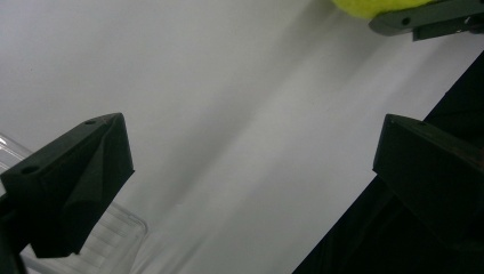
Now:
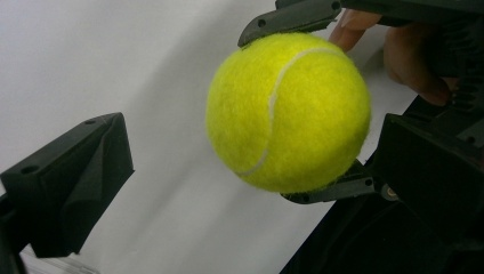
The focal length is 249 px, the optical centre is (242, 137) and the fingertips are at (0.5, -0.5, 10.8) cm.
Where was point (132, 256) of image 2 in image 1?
[178, 210]
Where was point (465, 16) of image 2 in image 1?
out of view
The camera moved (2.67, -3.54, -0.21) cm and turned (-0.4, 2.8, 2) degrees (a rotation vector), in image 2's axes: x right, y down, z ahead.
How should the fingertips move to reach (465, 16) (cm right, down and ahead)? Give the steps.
In image 1: out of view, so can't triangulate
Depth by eye: about 9.4 cm
Right of the camera = (x - centre x) * depth / focal length = (465 - 242) * 9.4 / 249 = 8.4 cm
Down from the camera = (y - centre y) * depth / focal length = (16 - 137) * 9.4 / 249 = -4.6 cm
Offset = (right, down, depth) - fingertips = (8.4, -4.6, 9.4) - (0.5, -0.5, 10.8) = (7.9, -4.1, -1.4) cm
Between the fingers? no
